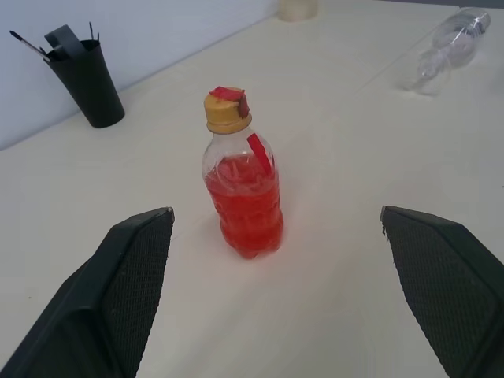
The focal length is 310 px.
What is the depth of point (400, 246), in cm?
9.0
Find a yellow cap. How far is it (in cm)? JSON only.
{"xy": [224, 120], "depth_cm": 19.3}
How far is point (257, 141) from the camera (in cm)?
21.8
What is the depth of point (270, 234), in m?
0.271
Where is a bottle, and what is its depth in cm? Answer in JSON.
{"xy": [239, 167], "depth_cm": 21.8}
